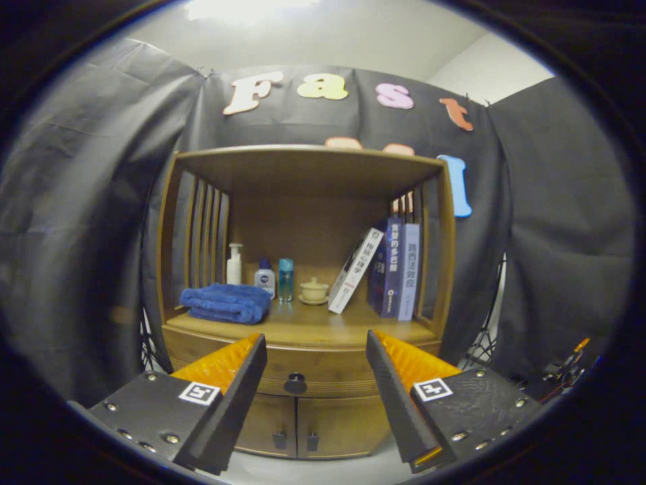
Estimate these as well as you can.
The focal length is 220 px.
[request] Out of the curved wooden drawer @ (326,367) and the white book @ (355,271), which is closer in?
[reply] The curved wooden drawer
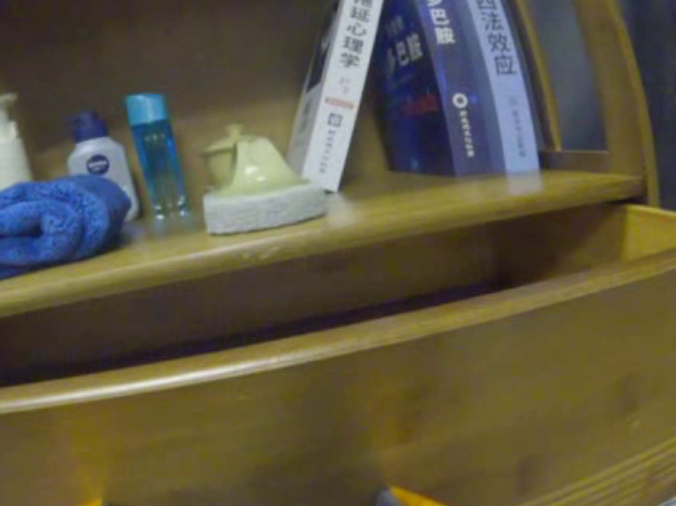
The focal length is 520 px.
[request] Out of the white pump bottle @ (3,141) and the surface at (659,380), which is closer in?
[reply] The surface at (659,380)
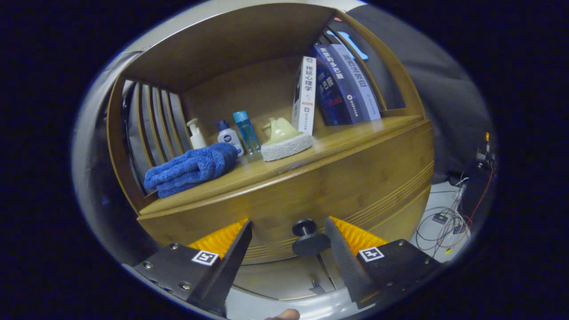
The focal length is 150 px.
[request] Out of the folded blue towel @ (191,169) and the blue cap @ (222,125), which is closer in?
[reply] The folded blue towel
